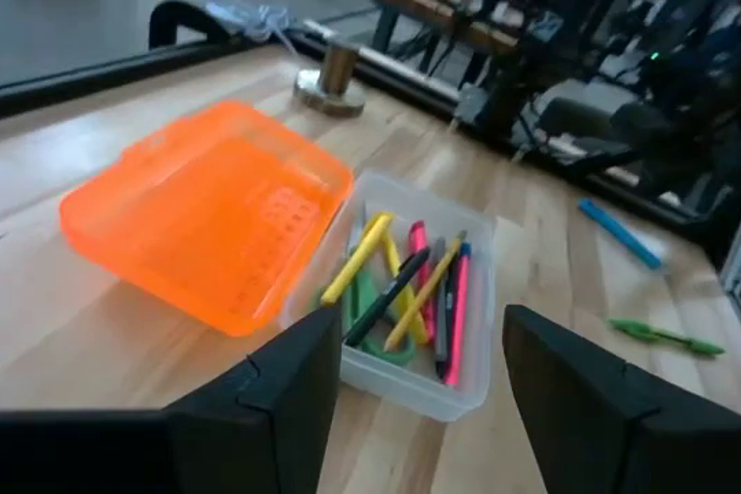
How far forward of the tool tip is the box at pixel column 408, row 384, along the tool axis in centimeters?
11.3 centimeters in the pointing direction.
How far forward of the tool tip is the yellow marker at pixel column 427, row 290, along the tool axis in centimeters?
21.1 centimeters in the pointing direction.
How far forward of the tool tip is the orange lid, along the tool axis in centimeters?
22.6 centimeters in the pointing direction.
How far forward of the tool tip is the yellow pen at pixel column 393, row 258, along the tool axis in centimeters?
24.3 centimeters in the pointing direction.
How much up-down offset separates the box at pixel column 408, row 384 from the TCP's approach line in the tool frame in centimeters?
Estimate: 10.1 centimeters down.
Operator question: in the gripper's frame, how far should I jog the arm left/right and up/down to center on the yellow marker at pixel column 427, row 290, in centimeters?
You'd move 1.9 centimeters to the right and 8.8 centimeters down.
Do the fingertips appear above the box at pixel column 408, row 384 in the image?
Yes.
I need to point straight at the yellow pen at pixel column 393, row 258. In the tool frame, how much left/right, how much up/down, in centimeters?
Aligning the claw with the yellow pen at pixel column 393, row 258 in the gripper's frame takes 0.7 centimeters to the left and 7.4 centimeters down.
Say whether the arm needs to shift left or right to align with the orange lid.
Left!
